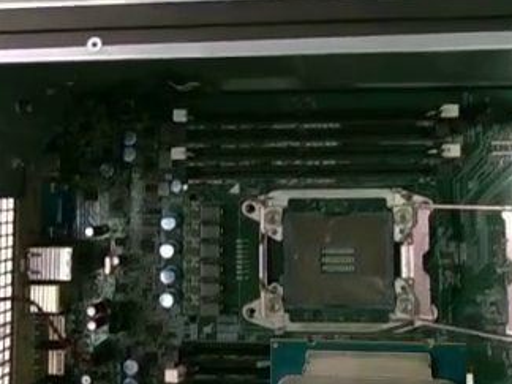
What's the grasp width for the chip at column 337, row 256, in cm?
5.9
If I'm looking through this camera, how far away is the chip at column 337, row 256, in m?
0.334
